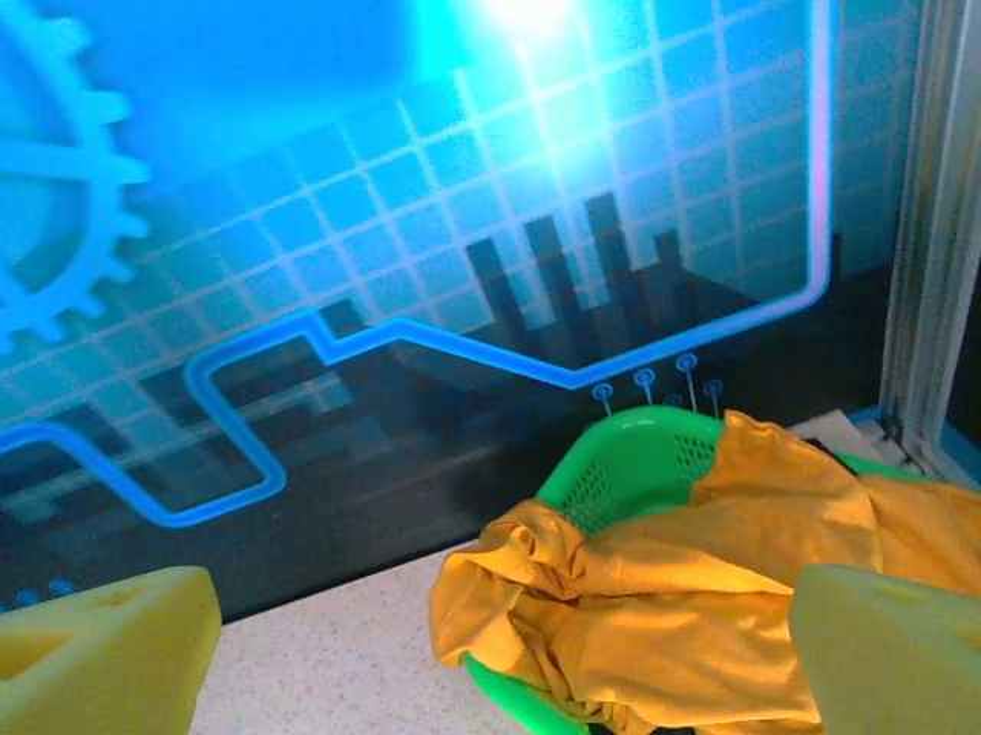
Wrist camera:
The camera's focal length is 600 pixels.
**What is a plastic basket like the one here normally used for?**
It is normally used for holding and carrying things such as laundry.

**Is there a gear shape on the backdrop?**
Yes, at the upper left.

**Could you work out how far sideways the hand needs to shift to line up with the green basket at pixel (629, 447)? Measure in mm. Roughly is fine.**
right: 112 millimeters

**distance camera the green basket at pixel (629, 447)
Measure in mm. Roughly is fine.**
509 millimeters

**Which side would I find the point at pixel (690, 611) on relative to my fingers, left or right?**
right

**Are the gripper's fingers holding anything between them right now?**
No, they are open.

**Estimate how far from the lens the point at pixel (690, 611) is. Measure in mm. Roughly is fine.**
363 millimeters

